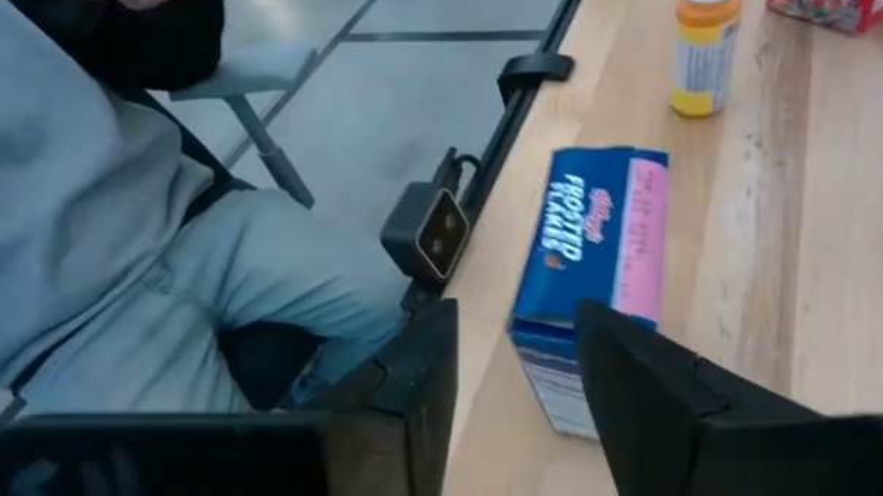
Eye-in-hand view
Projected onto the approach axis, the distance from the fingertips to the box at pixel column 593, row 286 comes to 20mm.
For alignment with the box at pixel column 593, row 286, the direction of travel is right.
